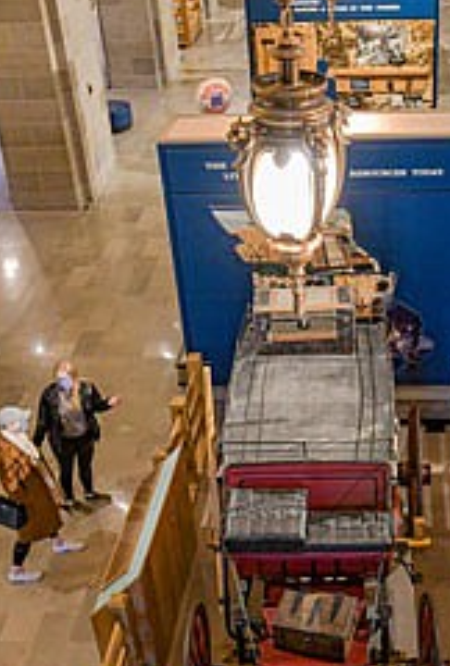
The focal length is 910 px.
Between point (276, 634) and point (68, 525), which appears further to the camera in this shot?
point (68, 525)

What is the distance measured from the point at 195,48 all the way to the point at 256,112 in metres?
16.4

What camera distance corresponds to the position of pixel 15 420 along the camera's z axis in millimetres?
6364

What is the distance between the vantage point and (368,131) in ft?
24.1

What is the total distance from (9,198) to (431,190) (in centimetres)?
736

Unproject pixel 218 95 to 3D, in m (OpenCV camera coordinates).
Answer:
(-0.07, -2.50, 9.36)

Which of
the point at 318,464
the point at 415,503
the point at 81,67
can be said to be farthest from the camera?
the point at 81,67

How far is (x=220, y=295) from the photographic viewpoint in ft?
27.3

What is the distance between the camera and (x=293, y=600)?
5.35 m

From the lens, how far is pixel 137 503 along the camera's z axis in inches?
257

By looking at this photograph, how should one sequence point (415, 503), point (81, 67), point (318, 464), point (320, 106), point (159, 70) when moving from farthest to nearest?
point (159, 70) → point (81, 67) → point (415, 503) → point (318, 464) → point (320, 106)

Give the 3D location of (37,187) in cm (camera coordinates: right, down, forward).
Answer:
(-253, -203, 1259)

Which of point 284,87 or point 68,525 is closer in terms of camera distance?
point 284,87

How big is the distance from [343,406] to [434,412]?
113 inches

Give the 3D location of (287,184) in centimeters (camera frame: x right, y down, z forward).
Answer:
(28, -67, 398)

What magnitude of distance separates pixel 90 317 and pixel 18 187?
134 inches

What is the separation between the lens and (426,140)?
723cm

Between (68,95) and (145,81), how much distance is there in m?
5.45

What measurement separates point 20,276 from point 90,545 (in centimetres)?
474

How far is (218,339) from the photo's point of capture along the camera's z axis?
28.2ft

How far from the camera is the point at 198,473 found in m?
7.29

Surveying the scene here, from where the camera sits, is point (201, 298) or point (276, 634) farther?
point (201, 298)

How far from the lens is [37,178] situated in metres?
12.5
